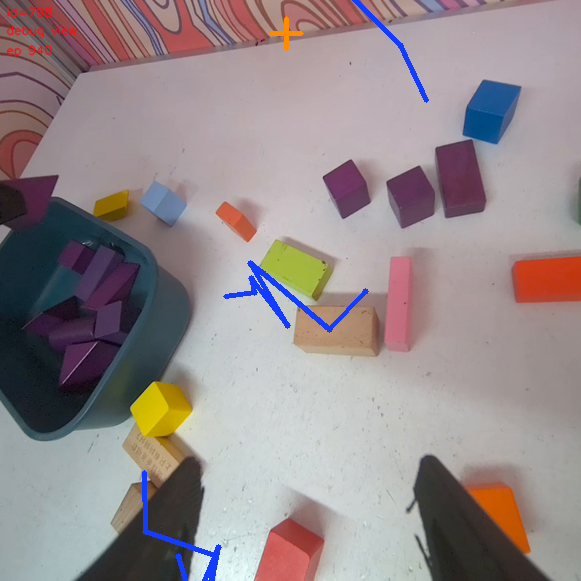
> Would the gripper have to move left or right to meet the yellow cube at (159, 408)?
Left.
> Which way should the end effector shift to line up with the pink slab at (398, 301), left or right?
Right.
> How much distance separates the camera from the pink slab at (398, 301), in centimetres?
23.6 cm.
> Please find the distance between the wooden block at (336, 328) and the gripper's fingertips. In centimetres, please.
15.0 cm.
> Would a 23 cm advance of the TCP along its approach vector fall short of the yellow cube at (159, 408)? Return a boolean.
False
